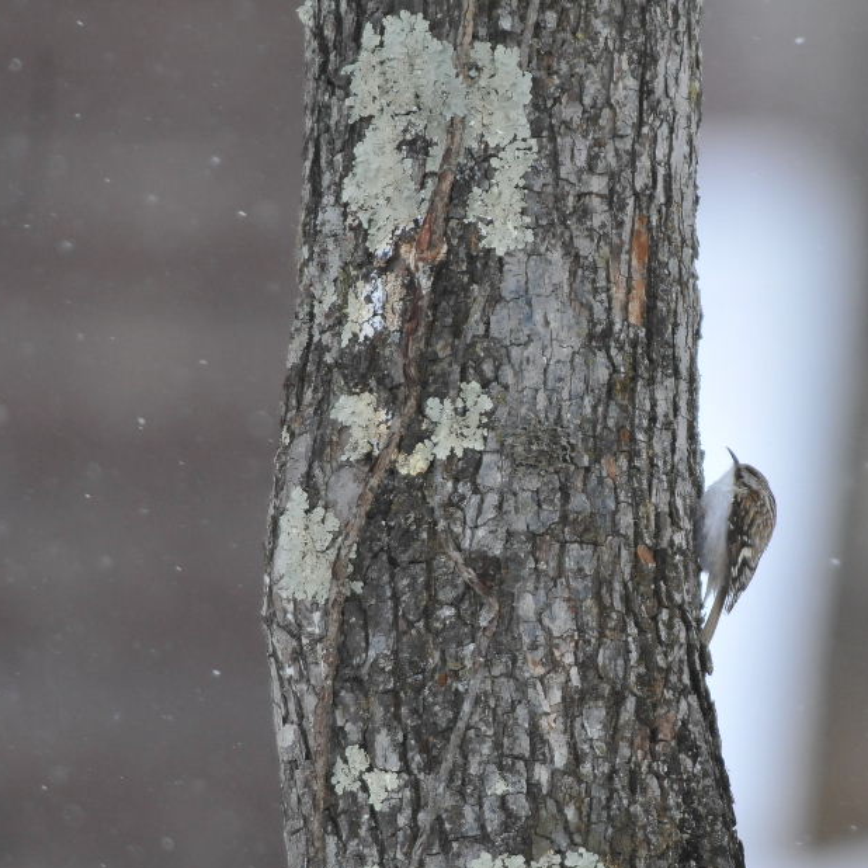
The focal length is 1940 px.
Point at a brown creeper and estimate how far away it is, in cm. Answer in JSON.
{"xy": [732, 535], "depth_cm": 118.6}
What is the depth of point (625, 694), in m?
0.88
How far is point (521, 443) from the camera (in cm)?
87.1
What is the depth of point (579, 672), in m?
0.87
